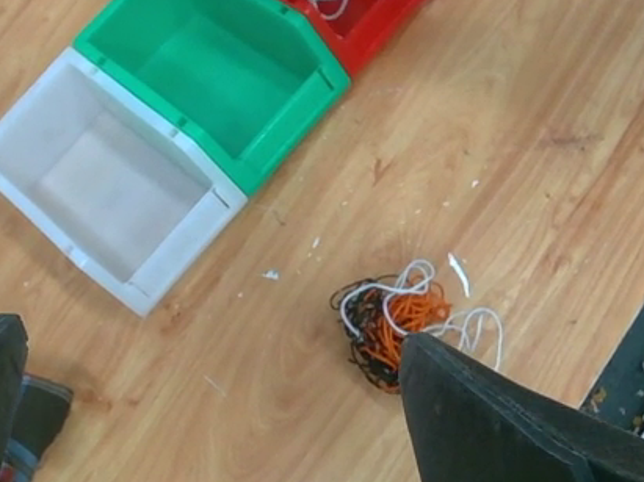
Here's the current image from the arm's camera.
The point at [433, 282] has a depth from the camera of 50.8 centimetres.
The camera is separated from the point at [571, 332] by 49.2 centimetres.
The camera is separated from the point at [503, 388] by 11.0 centimetres.
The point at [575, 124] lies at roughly 53.8 centimetres from the camera.
